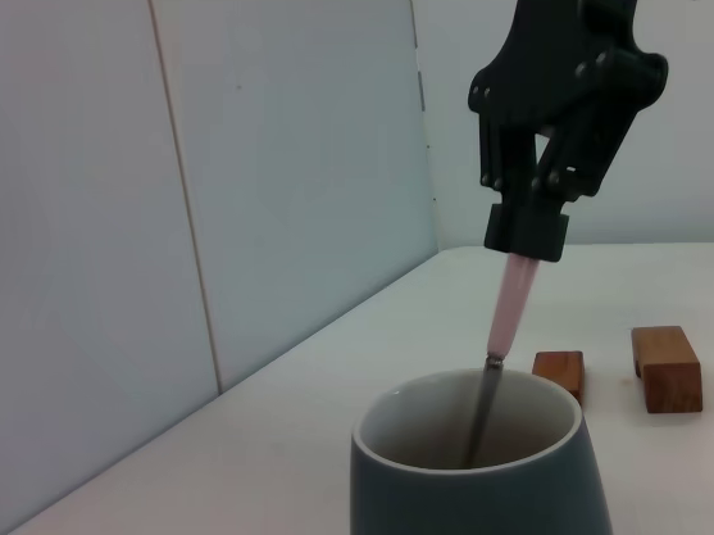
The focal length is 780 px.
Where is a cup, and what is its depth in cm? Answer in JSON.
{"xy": [533, 483], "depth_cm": 22.8}
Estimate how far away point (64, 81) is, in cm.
44.5
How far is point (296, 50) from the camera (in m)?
0.645
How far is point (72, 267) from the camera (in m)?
0.449
